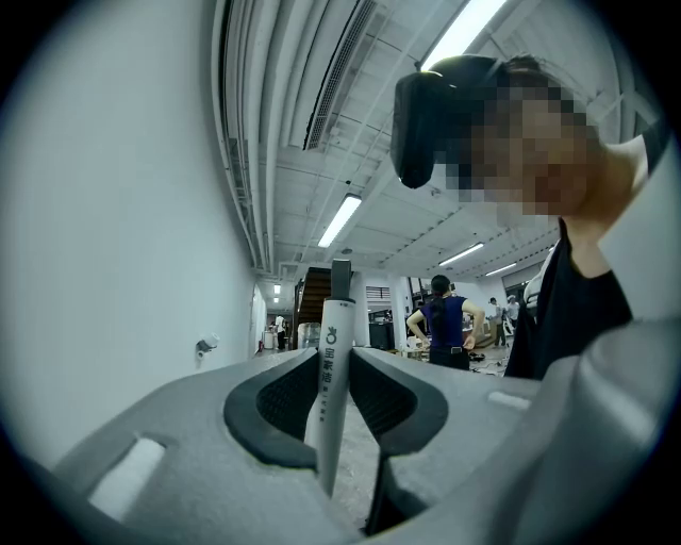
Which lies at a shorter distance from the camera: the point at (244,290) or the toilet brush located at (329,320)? toilet brush located at (329,320)
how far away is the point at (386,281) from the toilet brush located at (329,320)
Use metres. 4.57
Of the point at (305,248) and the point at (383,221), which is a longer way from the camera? point at (305,248)
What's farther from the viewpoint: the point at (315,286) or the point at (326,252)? point at (315,286)
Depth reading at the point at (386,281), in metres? 4.44
